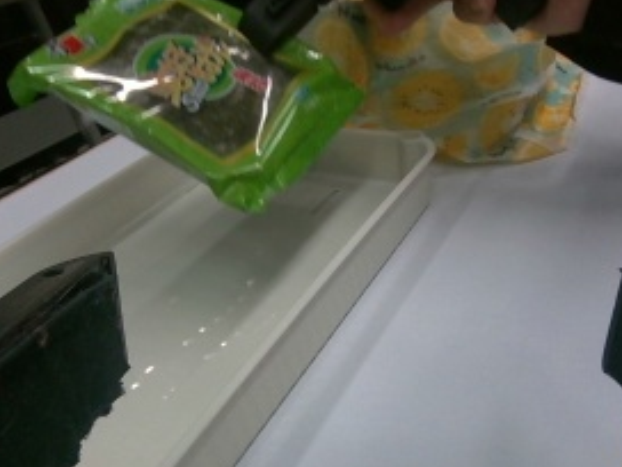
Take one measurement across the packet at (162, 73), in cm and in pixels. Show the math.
Physical size ≈ 14.3 cm
Opposite edges: (71, 30), (321, 149)
Apparent size = √((321 − 71)² + (149 − 30)²) = 277 px
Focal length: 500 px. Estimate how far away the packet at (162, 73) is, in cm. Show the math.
Depth = focal length × physical size ÷ apparent size = 500 × 14.3 ÷ 277 = 25.8 cm
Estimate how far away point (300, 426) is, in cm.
20.7
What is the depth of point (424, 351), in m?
0.227
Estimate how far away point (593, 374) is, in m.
0.203
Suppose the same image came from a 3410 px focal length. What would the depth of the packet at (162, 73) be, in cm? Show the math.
Depth = focal length × physical size ÷ apparent size = 3410 × 14.3 ÷ 277 = 176.0 cm
